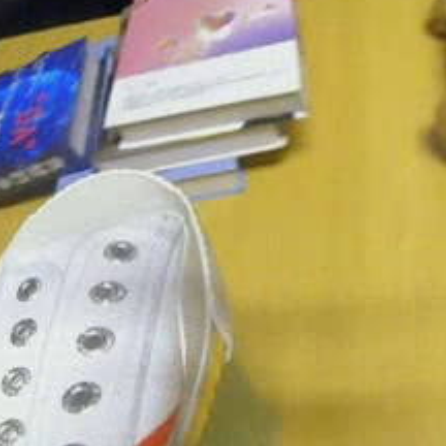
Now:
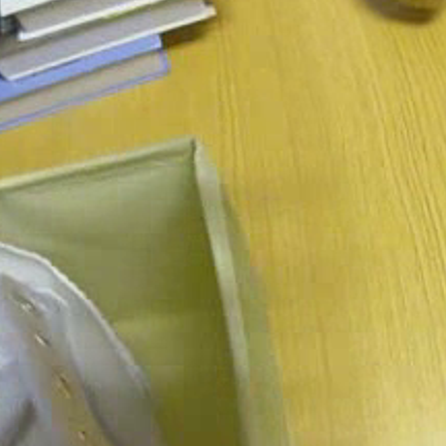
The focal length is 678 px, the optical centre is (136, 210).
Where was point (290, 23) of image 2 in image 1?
[354, 157]
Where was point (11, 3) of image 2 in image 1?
[115, 117]
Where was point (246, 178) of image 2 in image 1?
[279, 301]
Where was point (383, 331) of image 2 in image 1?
[353, 441]
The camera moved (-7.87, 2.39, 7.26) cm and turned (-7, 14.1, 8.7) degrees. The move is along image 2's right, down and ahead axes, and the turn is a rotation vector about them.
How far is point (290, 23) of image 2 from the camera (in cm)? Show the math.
Same point in image 1: (354, 157)
Lens distortion: too large to triangulate
Estimated depth ≈ 46.8 cm
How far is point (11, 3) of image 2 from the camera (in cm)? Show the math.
Same point in image 1: (115, 117)
Lens distortion: too large to triangulate
Estimated depth ≈ 41.3 cm
